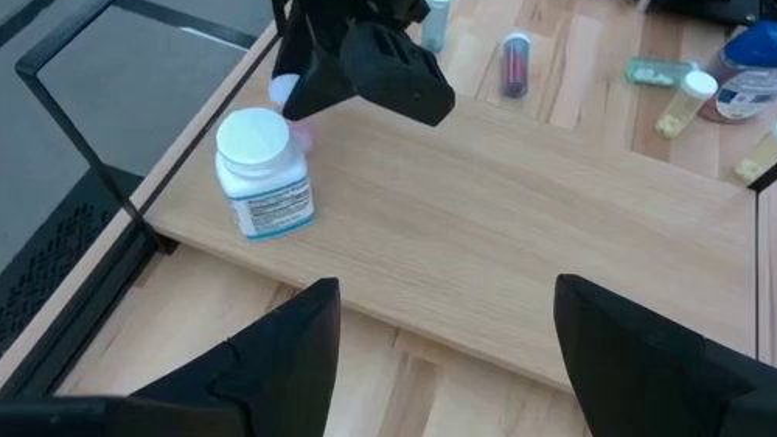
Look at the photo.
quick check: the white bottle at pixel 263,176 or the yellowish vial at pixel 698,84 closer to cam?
The white bottle.
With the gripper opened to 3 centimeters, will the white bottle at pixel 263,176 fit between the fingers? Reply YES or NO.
NO.
